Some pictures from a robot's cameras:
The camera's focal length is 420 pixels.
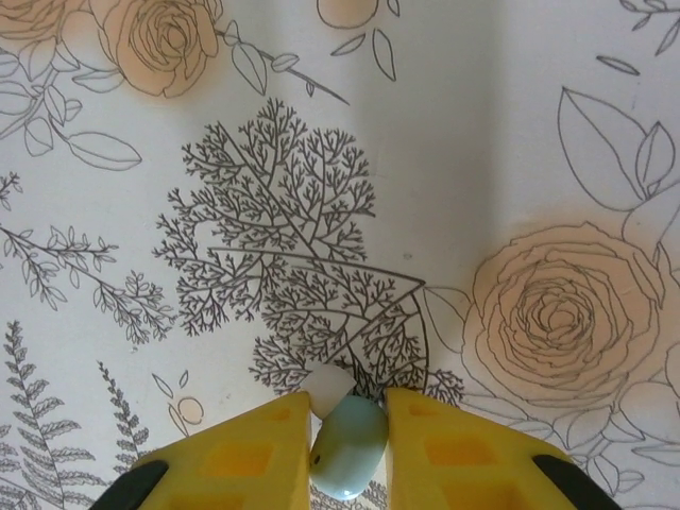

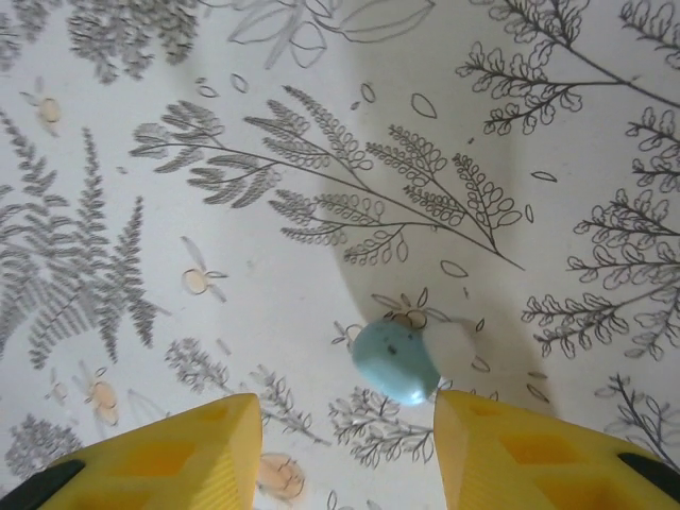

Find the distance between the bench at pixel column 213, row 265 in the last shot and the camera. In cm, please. 12.1 cm.
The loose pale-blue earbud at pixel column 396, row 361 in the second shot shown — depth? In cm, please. 9.7 cm.
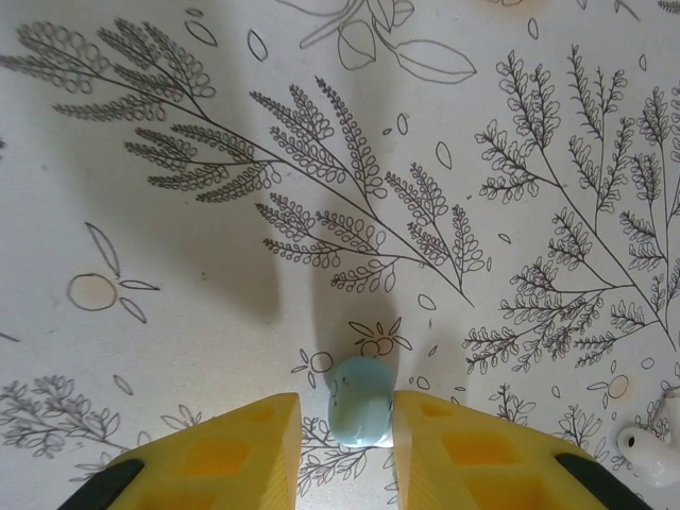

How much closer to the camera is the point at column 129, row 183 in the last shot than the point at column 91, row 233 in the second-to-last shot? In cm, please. 5.8 cm.
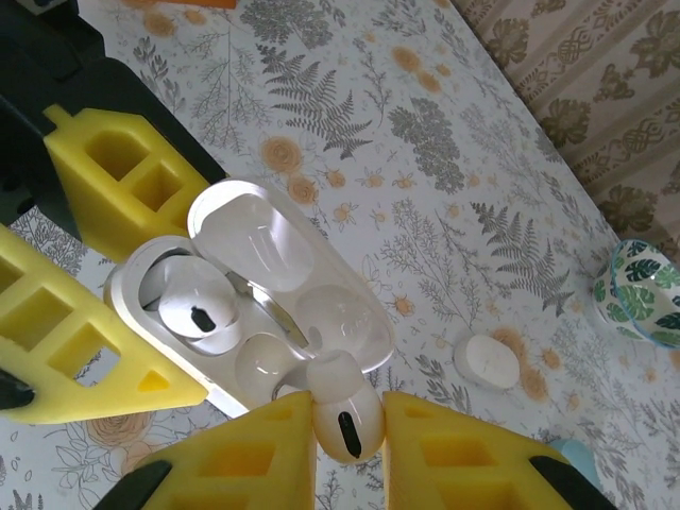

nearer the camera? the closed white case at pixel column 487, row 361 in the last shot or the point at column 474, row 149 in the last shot The closed white case at pixel column 487, row 361 in the last shot.
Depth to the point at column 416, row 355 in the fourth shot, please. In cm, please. 37.0 cm.
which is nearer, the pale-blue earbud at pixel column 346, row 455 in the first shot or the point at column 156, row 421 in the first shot The pale-blue earbud at pixel column 346, row 455 in the first shot.
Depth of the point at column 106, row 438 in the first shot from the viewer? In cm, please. 11.3 cm.
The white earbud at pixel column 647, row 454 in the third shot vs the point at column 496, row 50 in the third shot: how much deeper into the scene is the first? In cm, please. 4.4 cm.
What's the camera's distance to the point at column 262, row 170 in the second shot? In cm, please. 10.8 cm.
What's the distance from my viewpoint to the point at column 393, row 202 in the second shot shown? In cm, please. 9.8 cm.
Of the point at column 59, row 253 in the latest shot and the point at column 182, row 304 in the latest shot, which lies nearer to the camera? The point at column 182, row 304 in the latest shot.
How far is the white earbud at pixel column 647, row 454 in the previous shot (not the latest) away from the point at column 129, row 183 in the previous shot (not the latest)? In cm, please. 17.8 cm.
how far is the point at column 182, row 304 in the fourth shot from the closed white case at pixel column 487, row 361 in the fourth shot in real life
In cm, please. 33.5 cm.
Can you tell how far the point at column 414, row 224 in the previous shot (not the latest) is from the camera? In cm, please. 10.1 cm.
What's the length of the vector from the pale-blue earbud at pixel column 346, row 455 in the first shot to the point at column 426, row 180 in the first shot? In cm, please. 5.9 cm.
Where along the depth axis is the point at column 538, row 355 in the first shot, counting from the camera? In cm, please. 8.6 cm.
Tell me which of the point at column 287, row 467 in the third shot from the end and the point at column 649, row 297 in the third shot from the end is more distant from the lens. The point at column 287, row 467 in the third shot from the end.
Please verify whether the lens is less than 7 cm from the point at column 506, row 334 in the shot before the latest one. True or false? False.
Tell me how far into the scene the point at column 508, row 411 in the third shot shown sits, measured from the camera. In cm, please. 12.7 cm.
